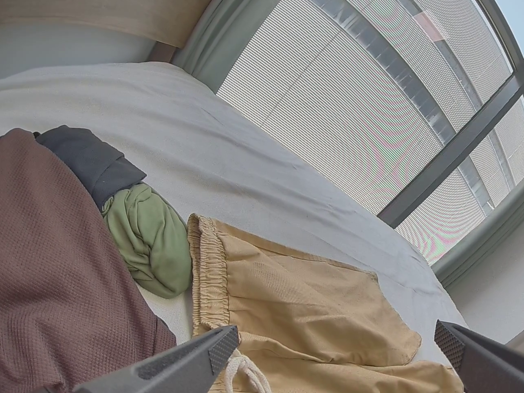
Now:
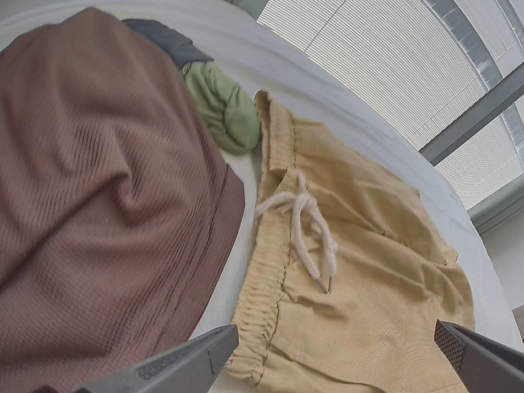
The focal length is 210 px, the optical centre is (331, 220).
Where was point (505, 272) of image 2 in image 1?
[477, 318]
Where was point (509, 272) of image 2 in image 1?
[481, 318]
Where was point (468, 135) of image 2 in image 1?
[425, 195]
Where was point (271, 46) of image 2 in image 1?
[225, 127]
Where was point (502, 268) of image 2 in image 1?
[473, 315]
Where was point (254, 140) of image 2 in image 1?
[185, 281]
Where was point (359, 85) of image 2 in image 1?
[317, 156]
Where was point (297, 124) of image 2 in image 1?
[230, 259]
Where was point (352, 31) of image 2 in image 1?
[309, 103]
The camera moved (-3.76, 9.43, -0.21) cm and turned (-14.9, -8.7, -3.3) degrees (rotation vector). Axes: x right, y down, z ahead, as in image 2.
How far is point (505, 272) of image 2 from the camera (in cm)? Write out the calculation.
Match in image 1: (477, 318)
Lens distortion: too large to triangulate
Estimated depth ≈ 153.0 cm
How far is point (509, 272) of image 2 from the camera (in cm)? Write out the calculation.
Match in image 1: (481, 318)
Lens distortion: too large to triangulate
Estimated depth ≈ 150.0 cm
